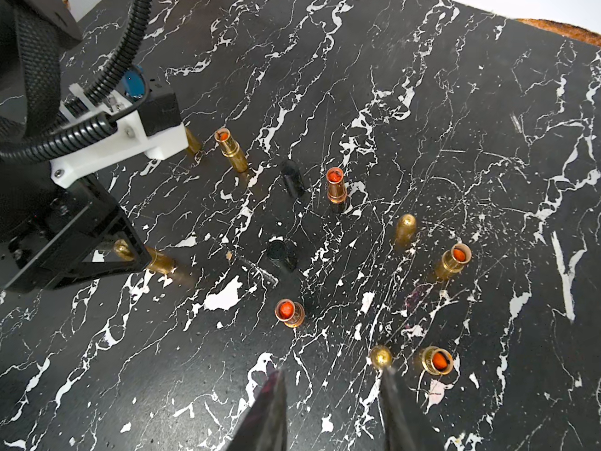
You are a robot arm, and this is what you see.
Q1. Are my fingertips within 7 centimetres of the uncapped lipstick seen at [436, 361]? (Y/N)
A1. N.

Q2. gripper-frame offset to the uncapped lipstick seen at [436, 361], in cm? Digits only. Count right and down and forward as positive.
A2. [7.4, 10.9, 9.6]

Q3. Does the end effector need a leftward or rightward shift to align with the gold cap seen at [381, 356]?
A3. right

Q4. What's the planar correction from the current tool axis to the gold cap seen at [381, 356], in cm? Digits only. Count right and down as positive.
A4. [3.6, 12.3]

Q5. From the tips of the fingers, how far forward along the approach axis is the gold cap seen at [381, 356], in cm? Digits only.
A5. 11.1

